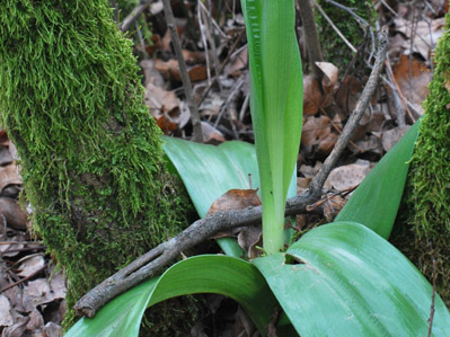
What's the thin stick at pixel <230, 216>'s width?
1.2 centimetres
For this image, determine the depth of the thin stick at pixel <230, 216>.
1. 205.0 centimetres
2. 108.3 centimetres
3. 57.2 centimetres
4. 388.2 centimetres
3
